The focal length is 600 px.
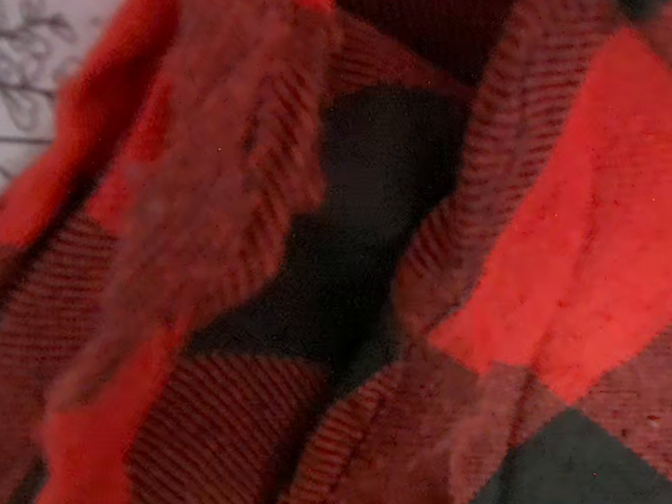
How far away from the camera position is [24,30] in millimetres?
65

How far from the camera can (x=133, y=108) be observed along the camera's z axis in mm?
67

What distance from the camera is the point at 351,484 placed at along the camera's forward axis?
7.8cm

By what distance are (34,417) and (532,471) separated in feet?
0.224

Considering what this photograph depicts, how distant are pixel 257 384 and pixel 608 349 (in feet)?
0.156

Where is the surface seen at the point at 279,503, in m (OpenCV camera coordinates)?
(-0.007, 0.029, 0.079)

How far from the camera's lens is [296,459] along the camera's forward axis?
78mm

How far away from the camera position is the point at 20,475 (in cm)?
8.2

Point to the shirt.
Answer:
(643, 230)

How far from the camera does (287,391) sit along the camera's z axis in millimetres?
75

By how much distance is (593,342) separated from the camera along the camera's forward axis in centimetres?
7.9

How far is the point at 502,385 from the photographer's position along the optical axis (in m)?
0.078

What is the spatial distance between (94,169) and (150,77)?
1.1cm

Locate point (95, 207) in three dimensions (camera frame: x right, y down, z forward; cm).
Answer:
(-2.5, -0.5, 6.8)

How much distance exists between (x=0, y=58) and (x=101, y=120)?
0.011m
